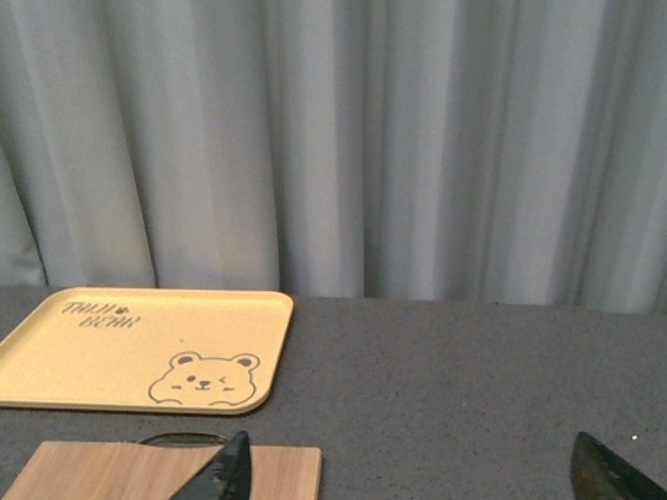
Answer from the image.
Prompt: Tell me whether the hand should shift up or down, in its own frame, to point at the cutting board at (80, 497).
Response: down

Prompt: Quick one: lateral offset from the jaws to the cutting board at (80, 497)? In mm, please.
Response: left: 213 mm

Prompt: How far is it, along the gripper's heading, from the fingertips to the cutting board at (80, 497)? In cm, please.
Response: 22.7 cm

